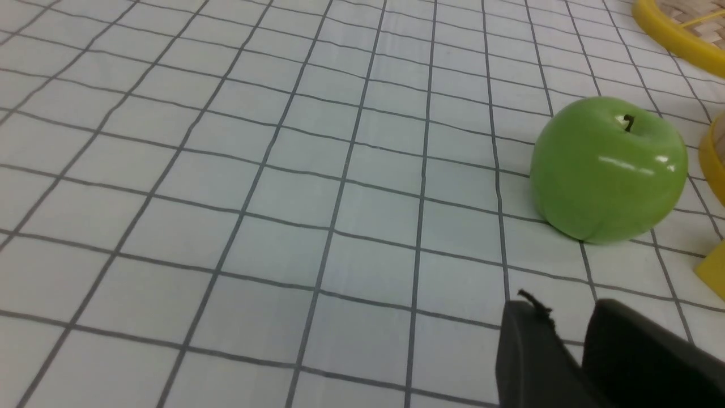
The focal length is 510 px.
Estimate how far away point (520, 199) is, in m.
0.32
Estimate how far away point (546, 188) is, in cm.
28.4
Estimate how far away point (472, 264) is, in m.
0.27
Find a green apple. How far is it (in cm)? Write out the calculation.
Position in the image: (609, 169)
Opposite edges: (573, 238), (638, 107)
Span in the image = sqrt((638 - 573)^2 + (238 - 107)^2) = 146 px
Real span: about 7.8 cm
Depth = focal length * real span / span in the image = 510 * 7.8 / 146 = 27.2 cm
